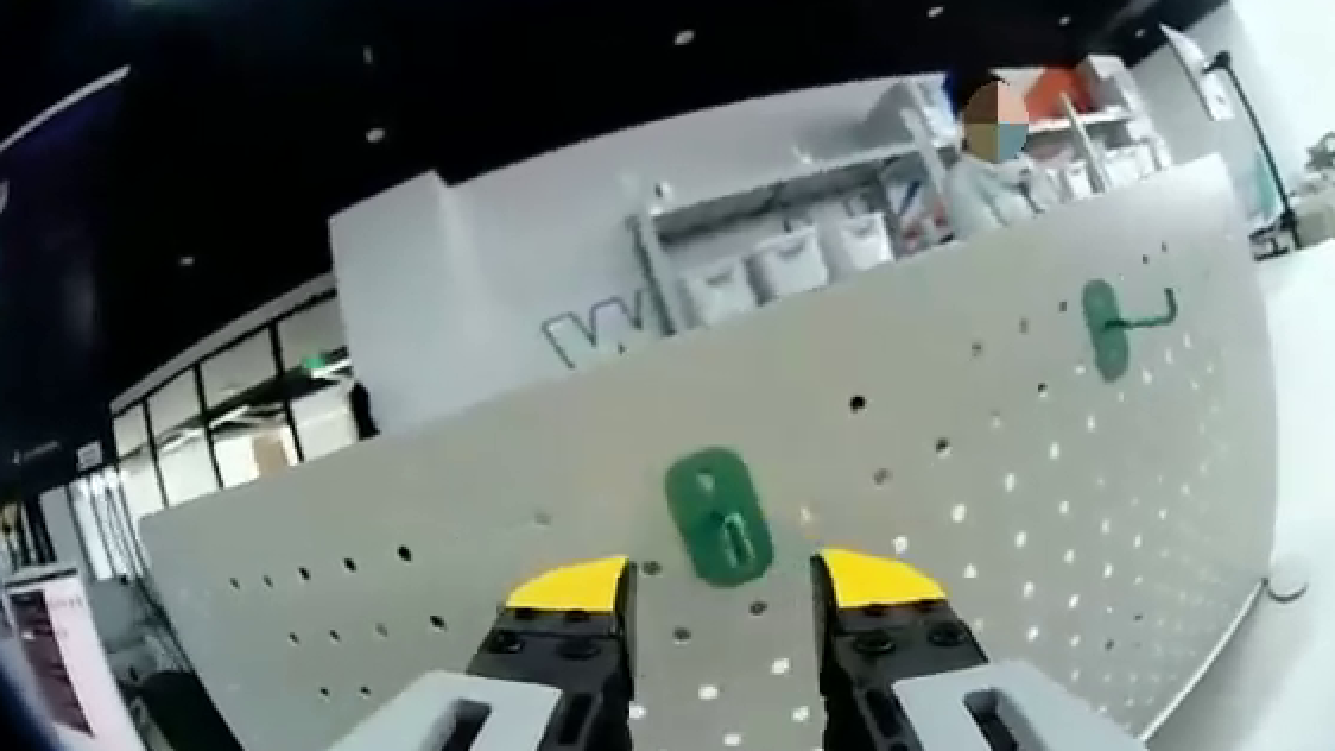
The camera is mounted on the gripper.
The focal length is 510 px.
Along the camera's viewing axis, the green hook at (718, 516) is 144 mm out.
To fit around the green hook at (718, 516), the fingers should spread 26 mm.
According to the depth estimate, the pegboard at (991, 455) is 157 mm from the camera.
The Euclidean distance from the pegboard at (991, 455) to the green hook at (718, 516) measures 100 mm.
